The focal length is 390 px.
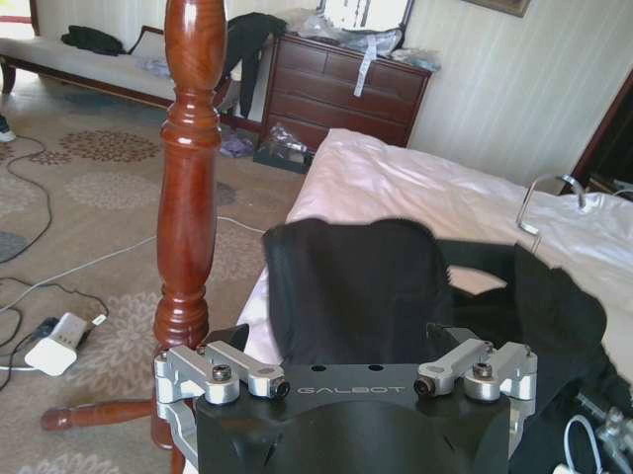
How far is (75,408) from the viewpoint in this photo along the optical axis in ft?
3.11

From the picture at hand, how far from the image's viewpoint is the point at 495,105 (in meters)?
3.35

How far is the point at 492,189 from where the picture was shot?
1477mm

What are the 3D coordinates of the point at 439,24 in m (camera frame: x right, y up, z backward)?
(0.974, 1.753, -3.105)

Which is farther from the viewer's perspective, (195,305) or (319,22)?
(319,22)

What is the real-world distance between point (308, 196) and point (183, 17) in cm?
58.7

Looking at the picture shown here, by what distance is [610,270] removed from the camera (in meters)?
1.05

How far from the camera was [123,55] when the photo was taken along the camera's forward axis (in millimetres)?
3275

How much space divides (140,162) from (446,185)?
1950 millimetres

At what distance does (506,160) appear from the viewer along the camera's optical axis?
355.5cm

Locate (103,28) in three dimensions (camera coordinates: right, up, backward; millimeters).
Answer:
(-1871, 1869, -3365)

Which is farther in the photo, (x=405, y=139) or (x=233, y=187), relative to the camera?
(x=405, y=139)

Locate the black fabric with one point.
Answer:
(366, 286)

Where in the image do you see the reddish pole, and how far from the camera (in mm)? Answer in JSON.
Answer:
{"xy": [187, 197], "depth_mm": 604}

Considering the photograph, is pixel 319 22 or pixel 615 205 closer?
pixel 615 205

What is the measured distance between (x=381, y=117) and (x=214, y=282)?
2.02 m

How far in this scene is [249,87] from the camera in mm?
2671

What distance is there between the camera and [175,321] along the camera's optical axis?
0.72m

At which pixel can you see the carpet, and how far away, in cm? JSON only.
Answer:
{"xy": [90, 197], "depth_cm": 196.0}

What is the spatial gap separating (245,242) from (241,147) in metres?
1.23
